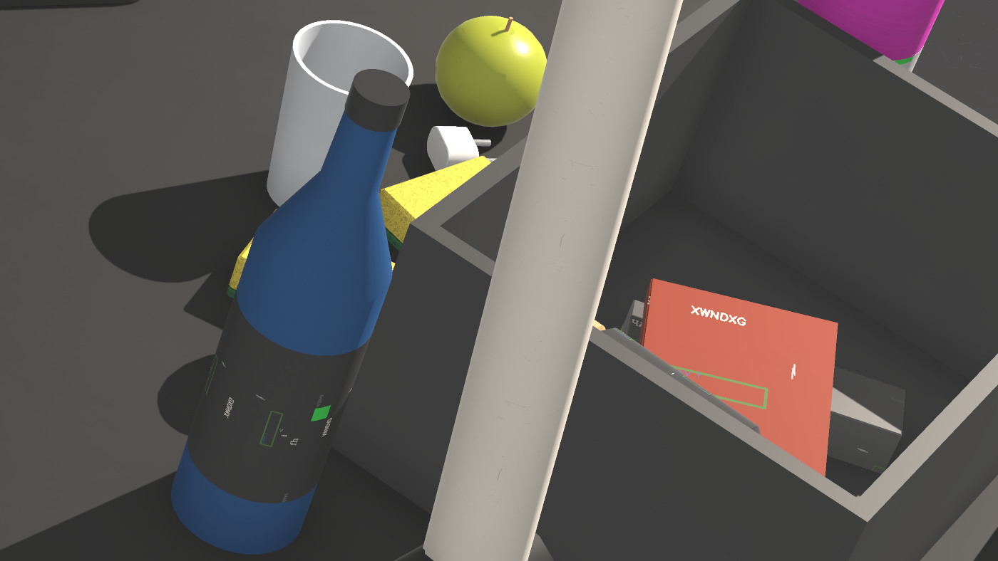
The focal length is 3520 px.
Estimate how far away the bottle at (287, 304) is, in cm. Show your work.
True size: about 7.6 cm
Endpoints: (236, 287), (372, 333)
Size in the image = sqrt((372 - 236)^2 + (333 - 287)^2) = 144 px
Depth = focal length * true size / size in the image = 3520 * 7.6 / 144 = 185.8 cm
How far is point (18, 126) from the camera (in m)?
2.169
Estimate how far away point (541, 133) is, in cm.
155.4
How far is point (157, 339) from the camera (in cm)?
205.5
